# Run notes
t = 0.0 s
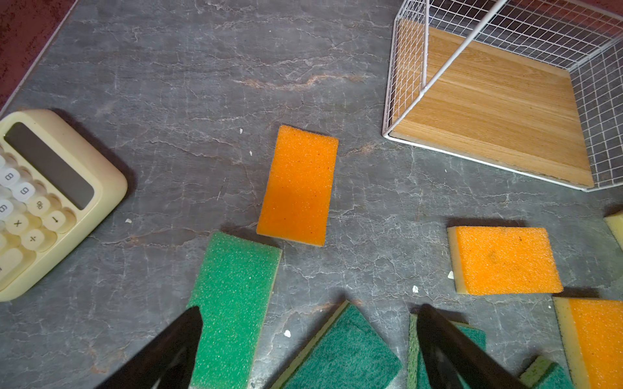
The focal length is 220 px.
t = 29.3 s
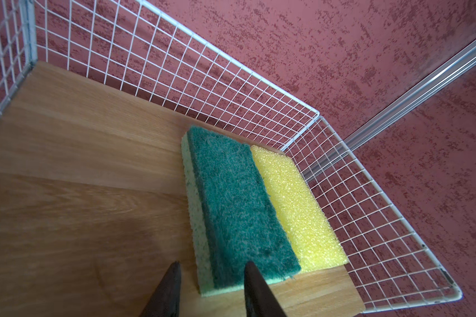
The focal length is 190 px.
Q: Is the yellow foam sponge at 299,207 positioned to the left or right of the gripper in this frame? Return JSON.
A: {"estimate": "right"}
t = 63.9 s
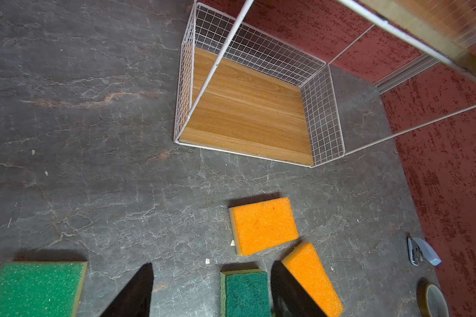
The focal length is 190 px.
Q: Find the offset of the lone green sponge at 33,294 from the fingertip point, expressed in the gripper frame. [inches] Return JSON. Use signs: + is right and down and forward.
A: {"right_in": -6.8, "down_in": 3.9, "forward_in": 2.0}
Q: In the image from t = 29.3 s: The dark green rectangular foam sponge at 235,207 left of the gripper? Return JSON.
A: {"estimate": false}
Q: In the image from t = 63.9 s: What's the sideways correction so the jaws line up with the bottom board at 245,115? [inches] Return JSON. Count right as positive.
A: {"right_in": 2.7}
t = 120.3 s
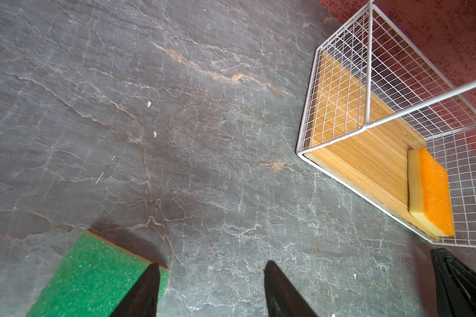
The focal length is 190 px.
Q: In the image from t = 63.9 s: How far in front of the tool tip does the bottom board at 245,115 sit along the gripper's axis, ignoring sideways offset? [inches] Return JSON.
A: {"estimate_in": 11.9}
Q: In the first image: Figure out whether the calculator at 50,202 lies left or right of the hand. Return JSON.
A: {"estimate": "left"}
